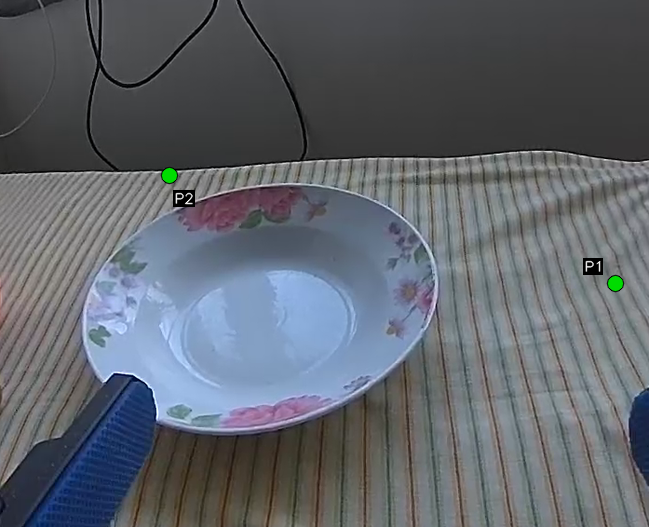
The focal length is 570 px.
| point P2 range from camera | 43.3 cm |
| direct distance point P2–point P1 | 32.5 cm |
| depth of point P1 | 28.8 cm |
